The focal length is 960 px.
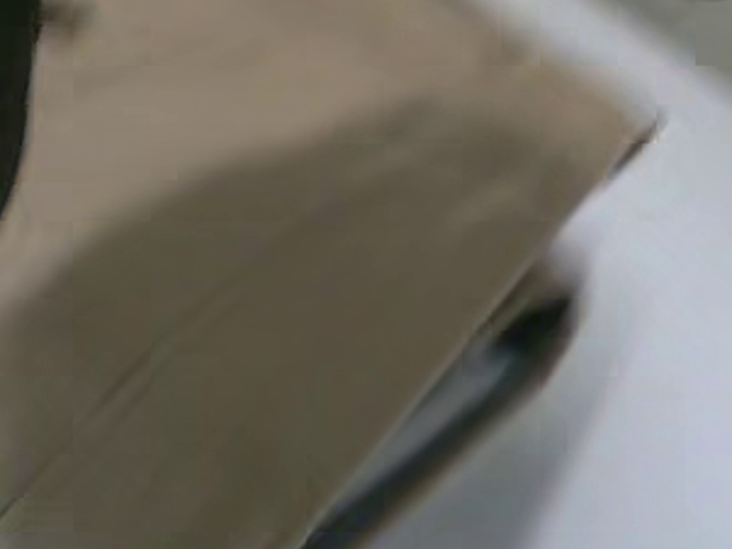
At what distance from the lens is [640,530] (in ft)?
0.813

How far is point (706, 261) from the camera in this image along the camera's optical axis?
1.243ft

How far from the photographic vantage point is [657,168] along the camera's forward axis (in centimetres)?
42.5

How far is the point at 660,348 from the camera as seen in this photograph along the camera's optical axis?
31.5cm

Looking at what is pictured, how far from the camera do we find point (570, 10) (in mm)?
547

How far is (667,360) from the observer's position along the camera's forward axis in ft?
1.025

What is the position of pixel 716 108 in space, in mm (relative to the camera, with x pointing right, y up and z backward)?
(201, 95, -529)

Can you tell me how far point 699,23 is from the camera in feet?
1.877

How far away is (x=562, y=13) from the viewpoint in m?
0.536

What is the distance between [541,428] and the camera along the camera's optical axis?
261 mm
